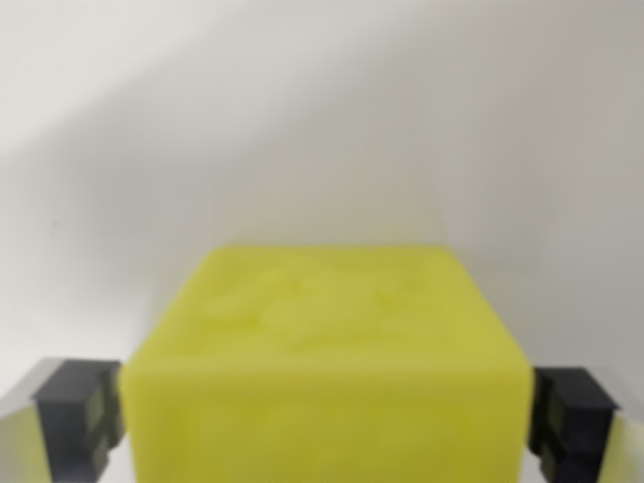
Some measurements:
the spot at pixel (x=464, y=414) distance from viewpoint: 0.075 metres
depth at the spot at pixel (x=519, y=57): 0.100 metres
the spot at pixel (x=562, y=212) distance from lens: 0.110 metres
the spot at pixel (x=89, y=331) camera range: 0.119 metres
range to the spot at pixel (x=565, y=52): 0.100 metres
